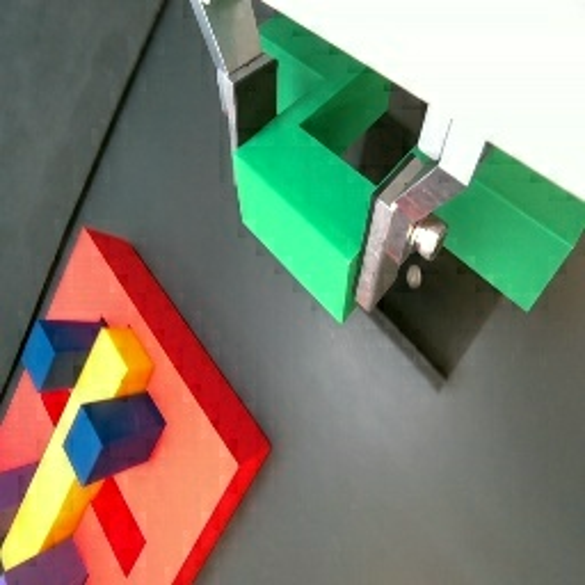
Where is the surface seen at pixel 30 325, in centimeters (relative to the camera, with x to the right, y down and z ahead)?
(-33.0, 3.0, 45.8)

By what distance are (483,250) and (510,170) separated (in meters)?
0.027

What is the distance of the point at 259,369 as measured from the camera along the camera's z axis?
31.0cm

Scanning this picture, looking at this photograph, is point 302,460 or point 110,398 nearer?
point 110,398

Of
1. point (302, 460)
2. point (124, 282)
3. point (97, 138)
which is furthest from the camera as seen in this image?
point (97, 138)

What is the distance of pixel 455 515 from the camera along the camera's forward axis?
0.239 metres

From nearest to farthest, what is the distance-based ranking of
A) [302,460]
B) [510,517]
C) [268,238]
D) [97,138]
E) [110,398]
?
1. [268,238]
2. [510,517]
3. [110,398]
4. [302,460]
5. [97,138]

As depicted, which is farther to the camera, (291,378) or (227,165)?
(227,165)

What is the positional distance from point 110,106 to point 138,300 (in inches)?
7.62

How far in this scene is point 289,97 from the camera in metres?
0.206

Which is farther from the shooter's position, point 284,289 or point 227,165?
point 227,165

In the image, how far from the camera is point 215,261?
336 millimetres

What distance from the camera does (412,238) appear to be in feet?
0.380

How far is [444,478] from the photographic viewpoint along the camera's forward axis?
0.243 m

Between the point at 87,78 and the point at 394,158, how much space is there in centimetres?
33.6

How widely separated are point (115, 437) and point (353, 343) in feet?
0.584

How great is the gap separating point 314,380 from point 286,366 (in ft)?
0.083

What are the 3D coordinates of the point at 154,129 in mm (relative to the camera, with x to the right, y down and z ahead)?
(-141, -134, 382)

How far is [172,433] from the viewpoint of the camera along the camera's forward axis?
0.279 meters

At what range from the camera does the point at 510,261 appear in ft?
0.489

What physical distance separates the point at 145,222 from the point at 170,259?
0.158ft

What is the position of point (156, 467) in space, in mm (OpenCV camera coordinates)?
(-103, 103, 284)

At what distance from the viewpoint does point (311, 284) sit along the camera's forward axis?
0.519ft
